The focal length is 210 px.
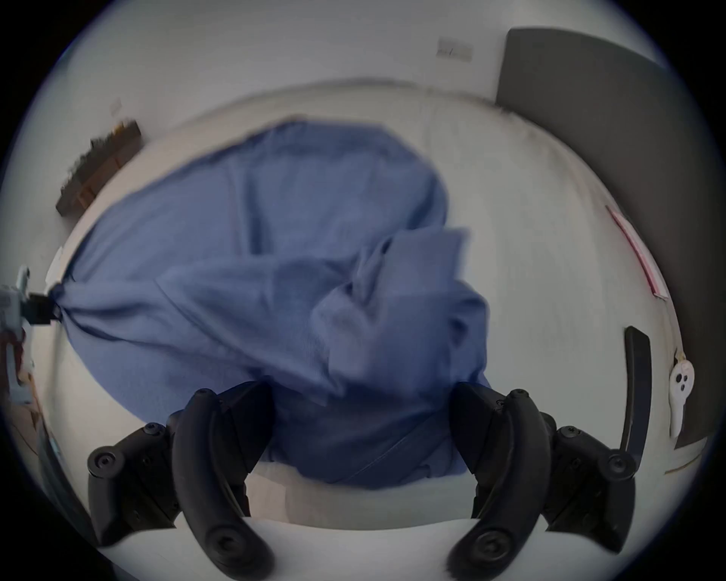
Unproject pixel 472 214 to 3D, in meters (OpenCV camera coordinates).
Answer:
(0.087, -0.060, 0.149)

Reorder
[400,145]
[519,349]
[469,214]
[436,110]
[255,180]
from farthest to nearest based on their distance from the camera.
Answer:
[436,110] > [400,145] > [255,180] > [469,214] > [519,349]

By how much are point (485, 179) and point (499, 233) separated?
83 millimetres

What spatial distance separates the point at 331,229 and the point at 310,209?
0.137ft

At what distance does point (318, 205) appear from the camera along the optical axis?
0.230 metres

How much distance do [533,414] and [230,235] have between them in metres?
0.293

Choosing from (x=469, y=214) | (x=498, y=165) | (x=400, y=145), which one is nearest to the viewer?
(x=469, y=214)

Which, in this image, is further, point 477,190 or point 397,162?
point 397,162

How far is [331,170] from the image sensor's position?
25.8 centimetres

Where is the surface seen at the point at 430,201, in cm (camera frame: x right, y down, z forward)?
(7.8, -10.4, 22.7)

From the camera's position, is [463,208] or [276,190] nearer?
[463,208]

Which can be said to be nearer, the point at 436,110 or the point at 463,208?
the point at 463,208

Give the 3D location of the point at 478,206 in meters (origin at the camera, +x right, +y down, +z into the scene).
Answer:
(0.097, -0.071, 0.154)

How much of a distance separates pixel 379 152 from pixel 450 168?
0.133 metres

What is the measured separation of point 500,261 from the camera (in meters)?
0.126

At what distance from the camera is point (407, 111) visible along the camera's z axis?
0.300m

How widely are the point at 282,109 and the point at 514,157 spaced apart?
462 mm

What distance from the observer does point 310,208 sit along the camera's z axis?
0.229 m

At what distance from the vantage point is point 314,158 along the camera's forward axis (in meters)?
0.270

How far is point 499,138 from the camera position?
25.9cm

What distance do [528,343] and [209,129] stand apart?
0.710 meters

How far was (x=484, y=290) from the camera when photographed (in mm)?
124

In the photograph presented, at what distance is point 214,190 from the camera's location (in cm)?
24.3
